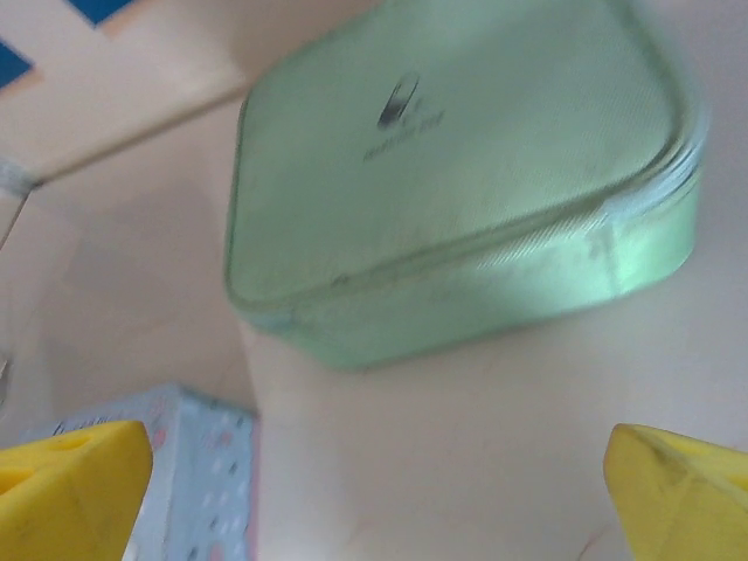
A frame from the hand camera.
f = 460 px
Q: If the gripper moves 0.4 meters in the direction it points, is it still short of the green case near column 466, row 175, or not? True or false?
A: false
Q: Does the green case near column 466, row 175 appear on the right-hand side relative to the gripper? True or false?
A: true
